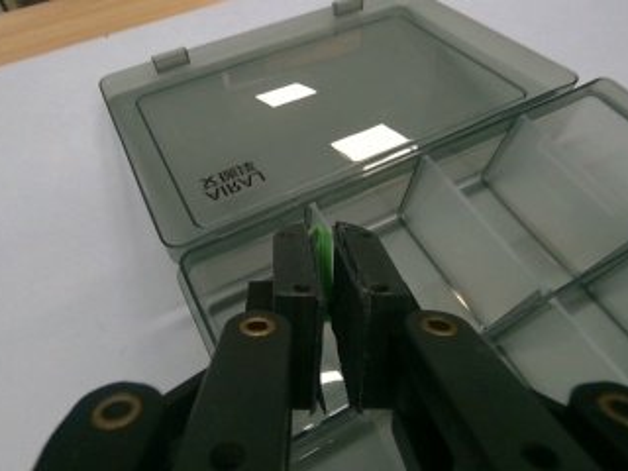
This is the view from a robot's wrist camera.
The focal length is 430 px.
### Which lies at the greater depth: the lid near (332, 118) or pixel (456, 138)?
the lid near (332, 118)

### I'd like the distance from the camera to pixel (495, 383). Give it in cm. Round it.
~6 centimeters

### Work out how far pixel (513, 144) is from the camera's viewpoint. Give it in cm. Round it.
~19 centimeters

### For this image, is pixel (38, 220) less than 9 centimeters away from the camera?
no

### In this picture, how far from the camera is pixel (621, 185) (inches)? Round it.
~8 inches

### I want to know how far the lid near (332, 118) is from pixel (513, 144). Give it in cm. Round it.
~8 centimeters

